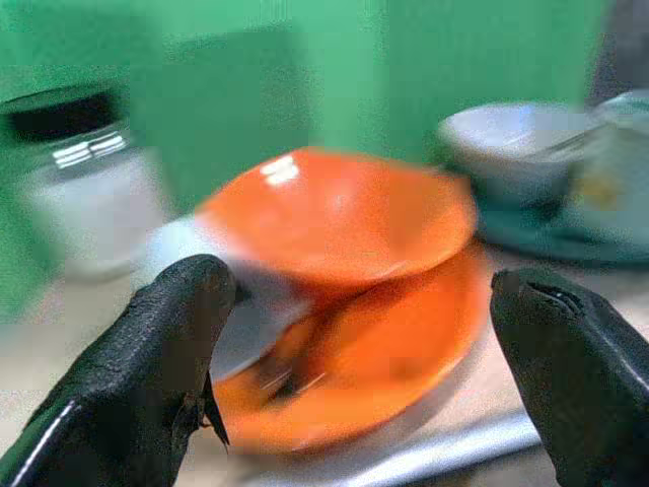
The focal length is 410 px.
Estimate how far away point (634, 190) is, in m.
0.250
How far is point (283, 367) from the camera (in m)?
0.246
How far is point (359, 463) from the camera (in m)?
0.198
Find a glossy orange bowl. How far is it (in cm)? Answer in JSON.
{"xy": [332, 220], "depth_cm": 34.9}
